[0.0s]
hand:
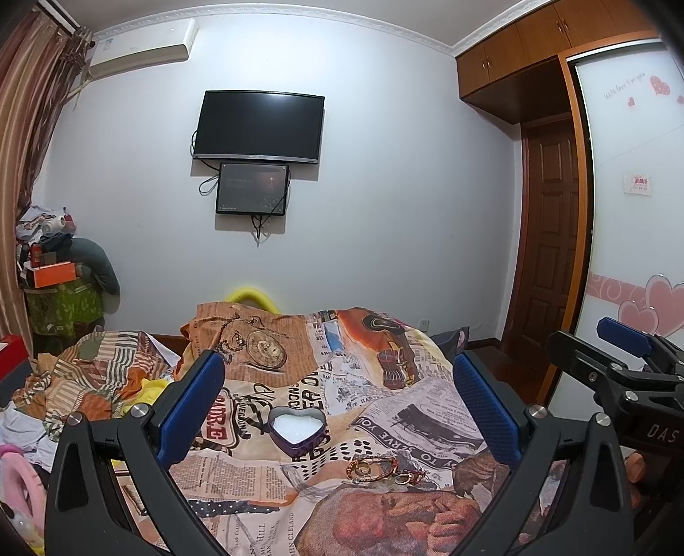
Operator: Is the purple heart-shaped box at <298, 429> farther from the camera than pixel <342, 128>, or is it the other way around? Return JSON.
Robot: {"result": "pixel <342, 128>"}
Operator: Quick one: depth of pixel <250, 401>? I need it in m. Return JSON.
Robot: {"result_m": 0.51}
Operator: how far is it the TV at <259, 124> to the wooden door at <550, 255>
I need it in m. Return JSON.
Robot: {"result_m": 2.16}
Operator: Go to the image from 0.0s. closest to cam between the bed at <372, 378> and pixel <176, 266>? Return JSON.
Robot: {"result": "bed at <372, 378>"}
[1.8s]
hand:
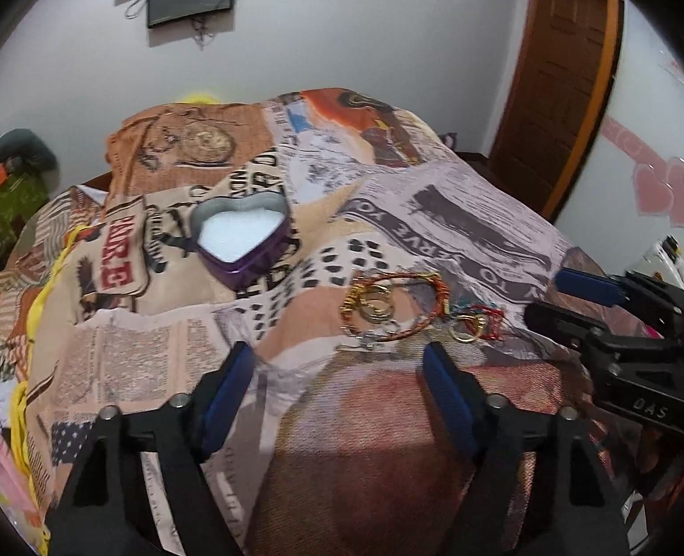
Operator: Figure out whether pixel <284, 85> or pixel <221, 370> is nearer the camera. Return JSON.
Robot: {"result": "pixel <221, 370>"}
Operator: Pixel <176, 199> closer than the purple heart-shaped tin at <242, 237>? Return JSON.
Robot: {"result": false}
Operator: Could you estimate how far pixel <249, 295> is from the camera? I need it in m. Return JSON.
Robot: {"result_m": 0.22}
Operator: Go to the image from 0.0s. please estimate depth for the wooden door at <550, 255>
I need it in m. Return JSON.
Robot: {"result_m": 1.60}
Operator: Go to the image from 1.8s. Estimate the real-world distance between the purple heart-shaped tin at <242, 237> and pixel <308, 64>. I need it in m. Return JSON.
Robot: {"result_m": 1.32}
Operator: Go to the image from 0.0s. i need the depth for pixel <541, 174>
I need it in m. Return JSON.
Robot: {"result_m": 1.62}
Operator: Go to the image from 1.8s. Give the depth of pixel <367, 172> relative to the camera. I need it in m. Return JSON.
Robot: {"result_m": 0.30}
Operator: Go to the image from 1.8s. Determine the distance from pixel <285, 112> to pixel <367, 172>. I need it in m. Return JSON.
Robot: {"result_m": 0.50}
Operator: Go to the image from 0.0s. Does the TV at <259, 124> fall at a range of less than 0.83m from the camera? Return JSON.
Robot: {"result": false}
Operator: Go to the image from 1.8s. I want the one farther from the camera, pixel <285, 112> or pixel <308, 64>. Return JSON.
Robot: {"result": "pixel <308, 64>"}
